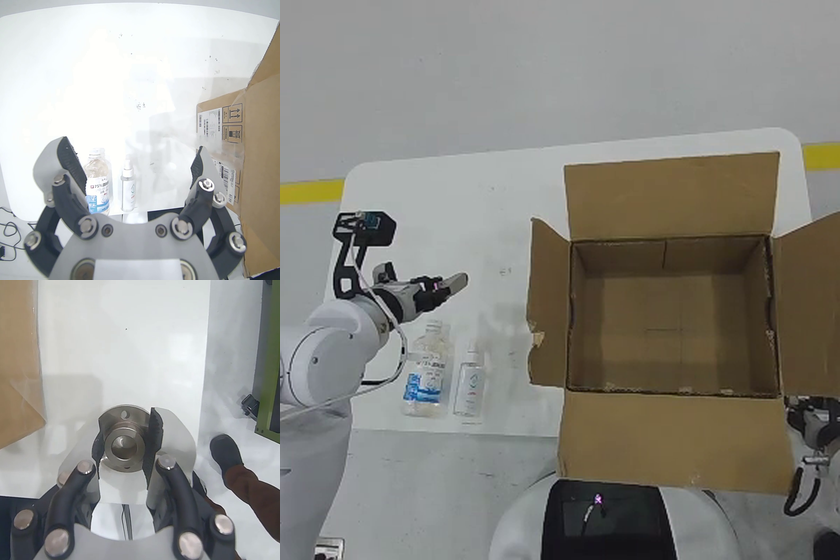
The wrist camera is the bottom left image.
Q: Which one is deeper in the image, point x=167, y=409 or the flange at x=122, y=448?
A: point x=167, y=409
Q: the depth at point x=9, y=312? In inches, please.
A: Point x=9, y=312 sits about 3.7 in away.
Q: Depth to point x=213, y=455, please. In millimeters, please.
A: Close to 770 mm.
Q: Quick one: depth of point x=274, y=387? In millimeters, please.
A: Estimated at 581 mm.
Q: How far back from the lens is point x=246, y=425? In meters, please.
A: It's about 0.759 m away.
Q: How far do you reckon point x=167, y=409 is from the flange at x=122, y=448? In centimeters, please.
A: It comes to 4.8 cm.
